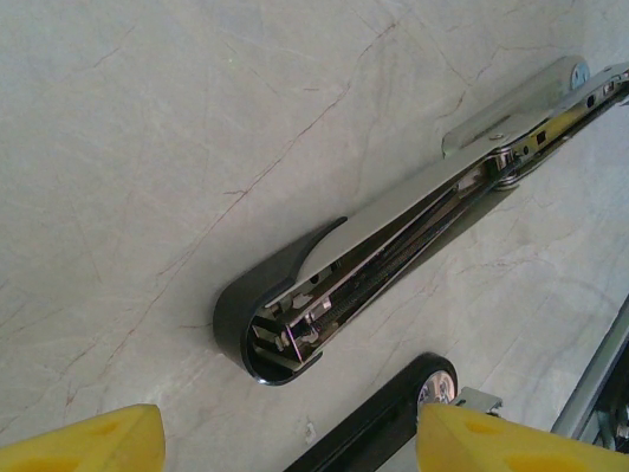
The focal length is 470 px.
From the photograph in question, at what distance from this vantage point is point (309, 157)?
16.3 centimetres

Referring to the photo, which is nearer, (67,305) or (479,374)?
(67,305)

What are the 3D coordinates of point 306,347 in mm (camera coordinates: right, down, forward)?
(-2, 31, 130)

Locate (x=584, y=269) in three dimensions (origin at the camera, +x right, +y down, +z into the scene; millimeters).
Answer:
(191, 24, 338)

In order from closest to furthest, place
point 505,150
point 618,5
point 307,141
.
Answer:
1. point 307,141
2. point 505,150
3. point 618,5

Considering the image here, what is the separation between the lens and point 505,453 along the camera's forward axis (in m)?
0.07

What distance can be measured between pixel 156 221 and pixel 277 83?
0.06 m

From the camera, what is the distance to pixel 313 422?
6.77 inches

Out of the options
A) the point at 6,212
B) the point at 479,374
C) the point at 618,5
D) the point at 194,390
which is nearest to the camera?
the point at 6,212

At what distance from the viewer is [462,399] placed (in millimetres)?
194

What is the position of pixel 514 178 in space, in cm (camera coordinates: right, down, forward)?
(8.5, -2.4, 20.3)

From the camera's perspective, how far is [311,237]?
0.523 ft

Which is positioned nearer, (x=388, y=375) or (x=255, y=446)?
(x=255, y=446)

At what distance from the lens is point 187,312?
0.443ft

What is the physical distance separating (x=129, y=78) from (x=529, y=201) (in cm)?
23.2

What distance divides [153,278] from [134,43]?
6.3cm

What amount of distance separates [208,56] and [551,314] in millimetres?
272

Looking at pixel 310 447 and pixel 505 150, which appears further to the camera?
pixel 505 150

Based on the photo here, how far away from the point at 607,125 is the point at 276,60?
0.975ft

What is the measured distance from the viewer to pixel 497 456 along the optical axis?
0.07 meters

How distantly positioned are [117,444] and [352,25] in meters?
0.16

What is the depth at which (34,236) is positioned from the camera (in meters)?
0.11

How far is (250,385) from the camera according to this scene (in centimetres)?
15.2
